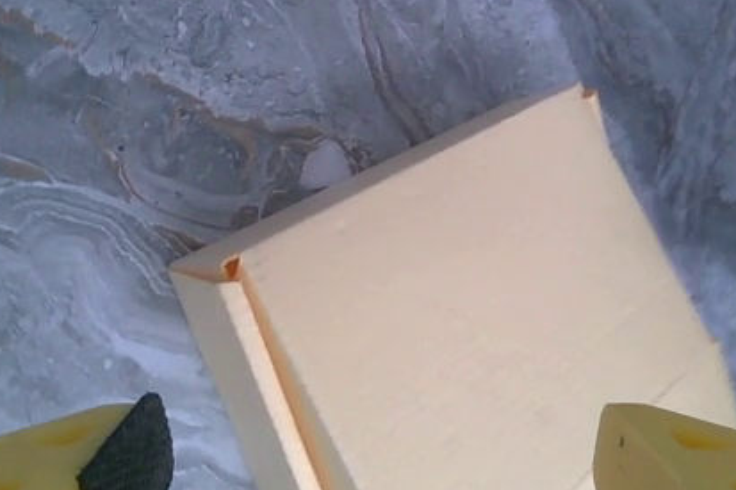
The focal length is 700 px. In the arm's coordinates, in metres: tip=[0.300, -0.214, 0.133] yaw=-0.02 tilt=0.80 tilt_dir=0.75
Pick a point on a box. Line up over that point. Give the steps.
Box: pixel (466, 323)
Going straight down, the gripper lands at: (112, 337)
Error right in the picture ≈ 0.081 m
Error up in the picture ≈ 0.004 m
Picture right, in the arm's axes = (cos(yaw), sin(yaw)) = (cos(-0.02), sin(-0.02)) = (1.000, -0.020)
Picture up, in the arm's axes = (-sin(yaw), cos(yaw)) = (0.020, 1.000)
Move = error right × picture right + error up × picture up = 0.081 × (1.000, -0.020) + 0.004 × (0.020, 1.000) = (0.081, 0.002) m
Target = tip + move = (0.300, -0.214) + (0.081, 0.002) = (0.381, -0.212) m
Distance to move = √(0.081² + 0.002²) = 0.081 m
Lined up before the move (within 0.02 m)? 0.081 ≥ 0.02, so no
